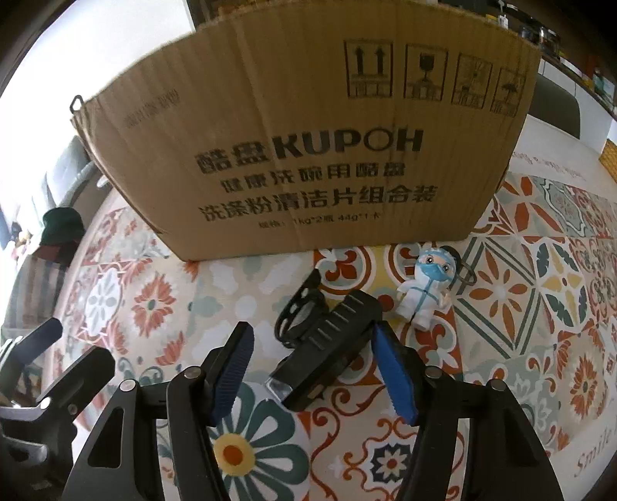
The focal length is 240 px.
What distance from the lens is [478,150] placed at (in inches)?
3.30

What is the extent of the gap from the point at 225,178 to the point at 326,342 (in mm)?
94

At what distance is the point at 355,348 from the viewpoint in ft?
0.37

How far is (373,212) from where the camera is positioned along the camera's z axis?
130 millimetres

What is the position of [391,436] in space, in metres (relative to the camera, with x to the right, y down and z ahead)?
(0.044, 0.093, 0.100)

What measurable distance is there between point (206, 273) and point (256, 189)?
92mm

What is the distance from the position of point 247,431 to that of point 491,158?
0.20m

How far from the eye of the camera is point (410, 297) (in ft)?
0.41

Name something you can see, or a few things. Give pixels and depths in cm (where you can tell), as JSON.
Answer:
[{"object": "black bike light", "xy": [332, 347], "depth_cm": 10.7}, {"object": "desk", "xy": [540, 308]}, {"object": "cardboard box", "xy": [309, 154], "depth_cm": 9.6}, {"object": "small figurine", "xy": [426, 293], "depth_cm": 12.1}]

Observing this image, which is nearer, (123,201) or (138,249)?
(138,249)

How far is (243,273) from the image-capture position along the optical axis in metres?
0.17

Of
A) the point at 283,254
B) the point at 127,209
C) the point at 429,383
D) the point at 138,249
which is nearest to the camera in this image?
the point at 429,383

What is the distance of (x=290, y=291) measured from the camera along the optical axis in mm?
156

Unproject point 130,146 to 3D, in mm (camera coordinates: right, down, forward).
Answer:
(-88, -57, 79)

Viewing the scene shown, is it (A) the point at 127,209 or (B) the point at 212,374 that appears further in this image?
(A) the point at 127,209

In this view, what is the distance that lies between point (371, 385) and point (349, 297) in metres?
0.05

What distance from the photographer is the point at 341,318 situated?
0.377ft

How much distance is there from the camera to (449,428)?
48 millimetres
